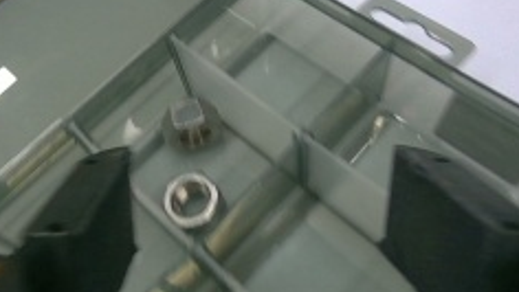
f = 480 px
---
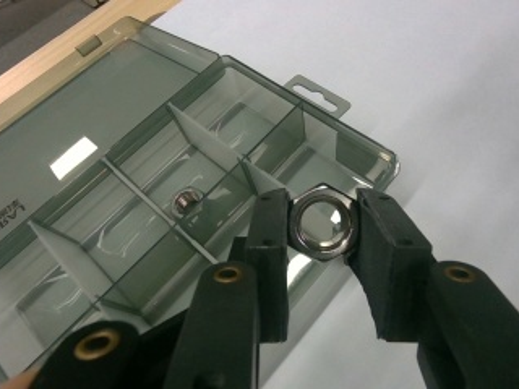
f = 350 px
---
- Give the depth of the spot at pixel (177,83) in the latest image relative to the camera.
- Around 27.1 centimeters.
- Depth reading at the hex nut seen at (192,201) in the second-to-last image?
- Its depth is about 18.4 centimeters.
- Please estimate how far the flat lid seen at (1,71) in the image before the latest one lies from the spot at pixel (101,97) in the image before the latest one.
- Around 8.8 centimeters, point to point.
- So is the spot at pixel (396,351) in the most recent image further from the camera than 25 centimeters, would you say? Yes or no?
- no
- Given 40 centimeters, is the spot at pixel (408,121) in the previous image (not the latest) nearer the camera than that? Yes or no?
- yes
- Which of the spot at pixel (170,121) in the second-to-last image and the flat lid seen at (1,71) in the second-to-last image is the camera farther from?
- The flat lid seen at (1,71) in the second-to-last image is farther.
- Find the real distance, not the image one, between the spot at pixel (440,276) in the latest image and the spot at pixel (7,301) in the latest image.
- Estimated: 23.1 centimeters.
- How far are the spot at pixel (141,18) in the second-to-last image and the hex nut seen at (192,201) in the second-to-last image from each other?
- Roughly 9.9 centimeters.
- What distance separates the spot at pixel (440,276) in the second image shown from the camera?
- Depth: 6.4 centimeters.
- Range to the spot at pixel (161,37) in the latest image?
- 28.8 centimeters, roughly.
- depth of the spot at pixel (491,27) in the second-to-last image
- The spot at pixel (491,27) in the second-to-last image sits about 21.4 centimeters away.
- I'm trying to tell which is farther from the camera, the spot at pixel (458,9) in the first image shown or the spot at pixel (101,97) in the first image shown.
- My answer is the spot at pixel (458,9) in the first image shown.
